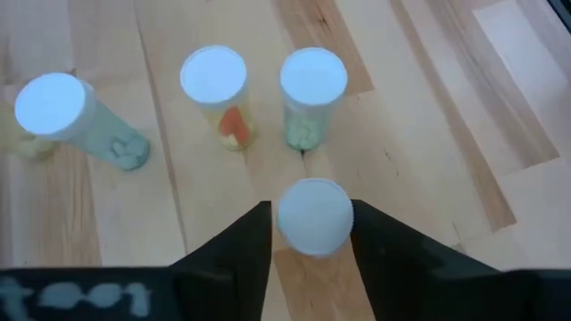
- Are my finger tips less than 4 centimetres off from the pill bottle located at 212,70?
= No
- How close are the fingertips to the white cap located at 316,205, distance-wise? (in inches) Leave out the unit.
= 0.4
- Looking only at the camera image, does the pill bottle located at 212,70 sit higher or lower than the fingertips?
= Higher
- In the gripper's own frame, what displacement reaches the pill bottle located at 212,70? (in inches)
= left by 1.6, up by 2.0 and forward by 1.0
